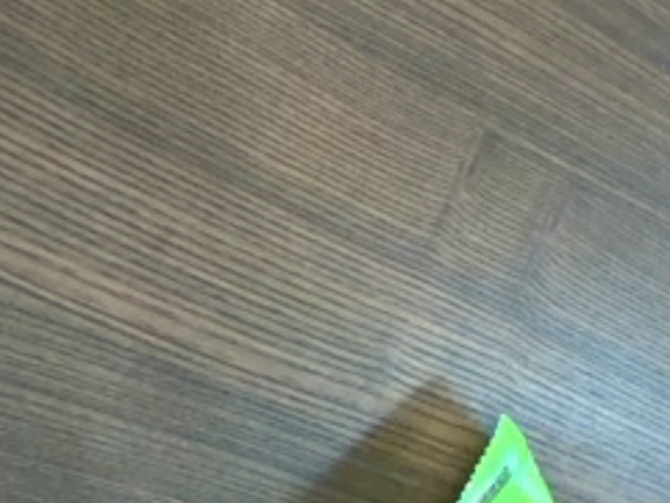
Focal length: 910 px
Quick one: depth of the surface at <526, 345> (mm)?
291 mm
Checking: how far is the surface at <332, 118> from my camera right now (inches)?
10.1 in
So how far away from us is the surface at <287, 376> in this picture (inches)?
10.1 in
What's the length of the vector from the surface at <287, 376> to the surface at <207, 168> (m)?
0.063 m
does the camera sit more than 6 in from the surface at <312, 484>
Yes
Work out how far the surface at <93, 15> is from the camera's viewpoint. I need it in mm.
226 mm
